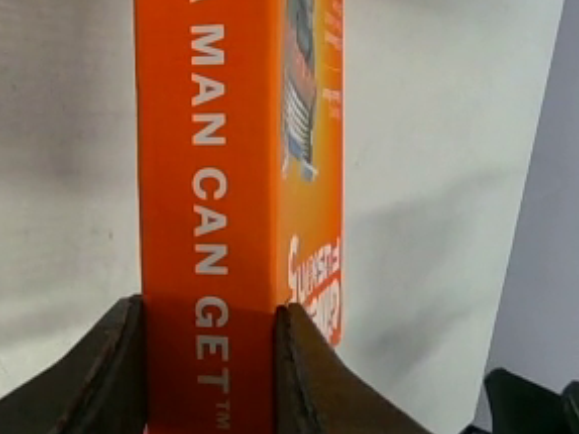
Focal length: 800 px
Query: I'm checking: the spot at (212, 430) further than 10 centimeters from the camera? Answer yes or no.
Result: yes
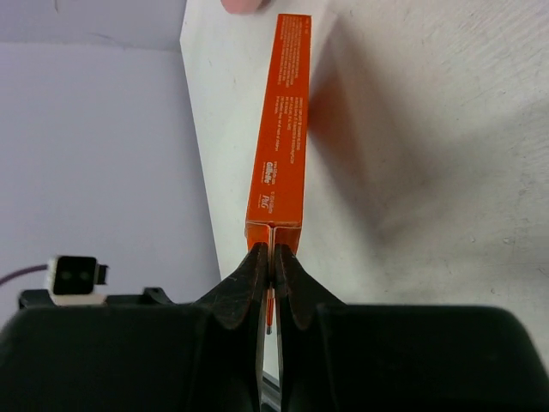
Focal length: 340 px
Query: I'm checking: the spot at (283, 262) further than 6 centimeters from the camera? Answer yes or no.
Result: yes
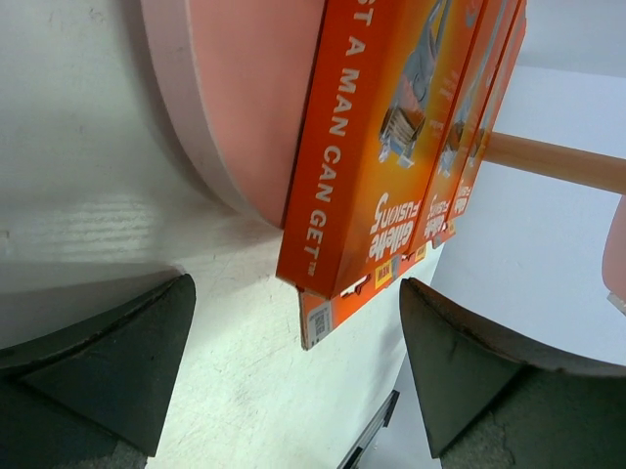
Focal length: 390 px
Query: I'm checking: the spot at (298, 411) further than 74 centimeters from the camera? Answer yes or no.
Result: no
